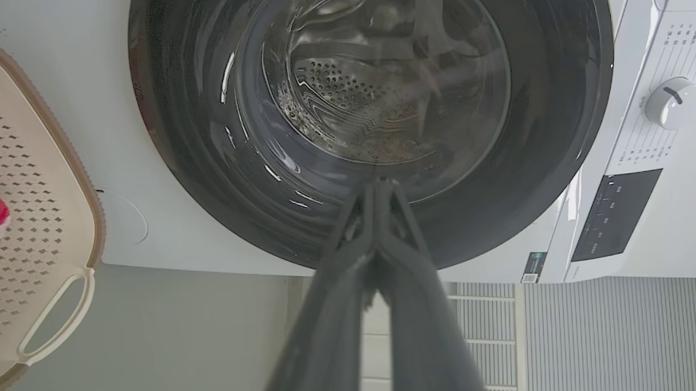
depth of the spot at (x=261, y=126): 0.501m.
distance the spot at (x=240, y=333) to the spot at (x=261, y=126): 0.993m.
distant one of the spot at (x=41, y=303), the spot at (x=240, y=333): The spot at (x=240, y=333).
